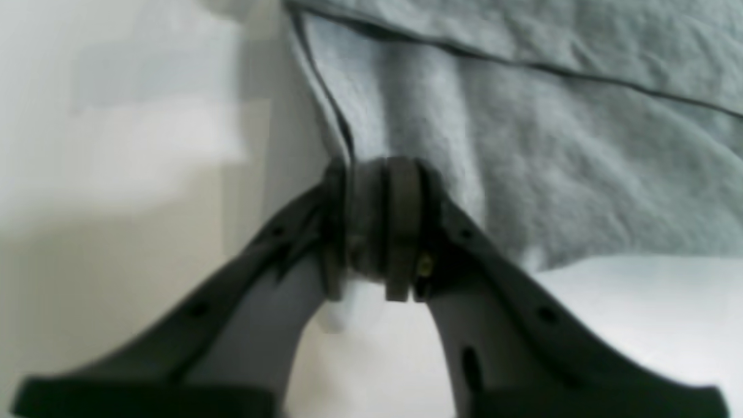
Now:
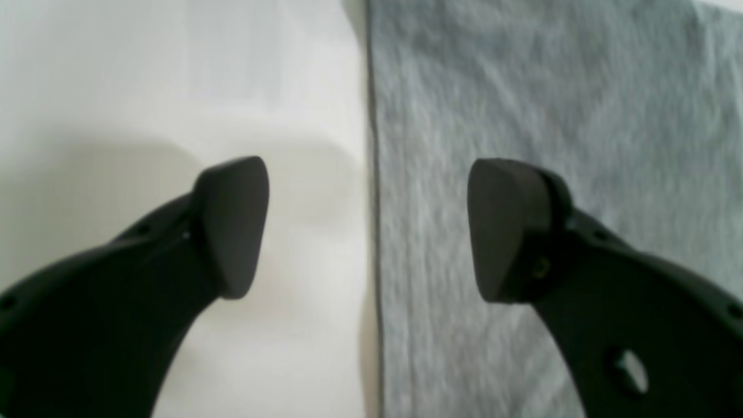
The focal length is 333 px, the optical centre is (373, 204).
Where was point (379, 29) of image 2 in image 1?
out of view
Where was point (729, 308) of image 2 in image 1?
on the gripper
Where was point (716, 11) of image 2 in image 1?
out of view
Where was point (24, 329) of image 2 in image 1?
on the gripper
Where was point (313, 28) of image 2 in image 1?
out of view
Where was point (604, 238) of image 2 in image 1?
on the gripper
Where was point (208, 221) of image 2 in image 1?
on the gripper
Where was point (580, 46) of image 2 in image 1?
out of view
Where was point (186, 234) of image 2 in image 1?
on the gripper
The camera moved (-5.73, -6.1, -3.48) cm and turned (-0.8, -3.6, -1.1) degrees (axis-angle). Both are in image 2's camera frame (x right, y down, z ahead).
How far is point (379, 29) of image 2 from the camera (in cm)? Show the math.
Match in image 1: out of view, so can't triangulate
Depth ≈ 15.6 cm
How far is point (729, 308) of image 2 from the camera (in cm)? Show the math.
Match in image 1: it moves with the camera, so can't triangulate
Depth ≈ 4.9 cm
